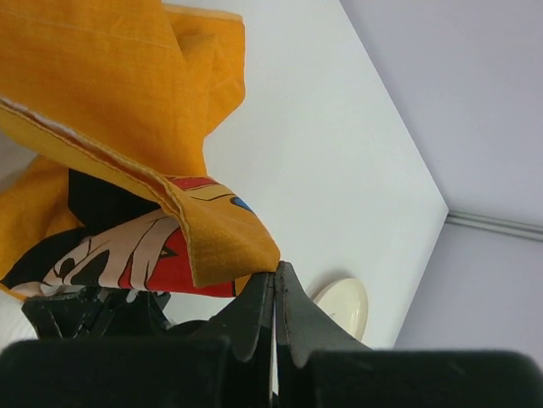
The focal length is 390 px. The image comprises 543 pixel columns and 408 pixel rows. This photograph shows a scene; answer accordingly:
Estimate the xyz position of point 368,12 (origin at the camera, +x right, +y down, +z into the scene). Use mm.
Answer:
(145, -287, 583)

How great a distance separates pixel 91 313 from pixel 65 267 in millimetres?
42

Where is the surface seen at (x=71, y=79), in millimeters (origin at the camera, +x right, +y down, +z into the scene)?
(-150, -93, 289)

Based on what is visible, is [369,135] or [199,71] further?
[369,135]

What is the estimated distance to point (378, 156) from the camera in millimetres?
729

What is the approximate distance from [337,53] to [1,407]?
0.632m

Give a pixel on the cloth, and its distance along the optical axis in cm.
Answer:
(99, 59), 29.6 cm

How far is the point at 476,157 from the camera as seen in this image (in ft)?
2.540

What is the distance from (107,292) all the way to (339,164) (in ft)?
1.490

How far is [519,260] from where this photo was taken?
906 millimetres

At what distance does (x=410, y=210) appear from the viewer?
0.864 metres

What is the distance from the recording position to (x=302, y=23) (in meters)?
0.535

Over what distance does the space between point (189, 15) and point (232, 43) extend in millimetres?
56

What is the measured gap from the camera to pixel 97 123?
296mm

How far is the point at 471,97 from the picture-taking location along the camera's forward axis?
634 mm

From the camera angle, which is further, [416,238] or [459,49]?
[416,238]

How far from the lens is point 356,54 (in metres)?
0.630

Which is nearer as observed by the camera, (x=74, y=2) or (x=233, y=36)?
(x=74, y=2)
